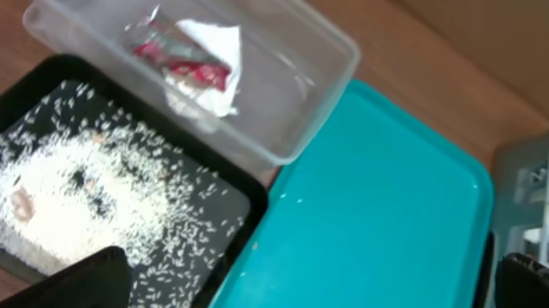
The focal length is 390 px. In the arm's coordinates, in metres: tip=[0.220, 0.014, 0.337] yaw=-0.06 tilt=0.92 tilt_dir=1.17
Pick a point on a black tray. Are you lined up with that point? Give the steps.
Black tray: at (63, 67)
Where the gripper would land, going straight down: (174, 283)
Offset right in the picture ≈ -0.144 m
Offset up in the picture ≈ 0.208 m
Picture right, in the arm's axes = (cos(yaw), sin(yaw)) = (cos(-0.06), sin(-0.06)) = (0.998, -0.060)
Picture up, in the arm's axes = (-sin(yaw), cos(yaw)) = (0.060, 0.998)
Move = offset right × picture right + offset up × picture up = -0.144 × (0.998, -0.060) + 0.208 × (0.060, 0.998) = (-0.131, 0.216) m
Target = tip + move = (0.220, 0.014) + (-0.131, 0.216) = (0.089, 0.230) m
Distance to move = √((-0.131)² + 0.216²) = 0.253 m
Lined up (within 0.02 m)? 0.253 ≥ 0.02, so no
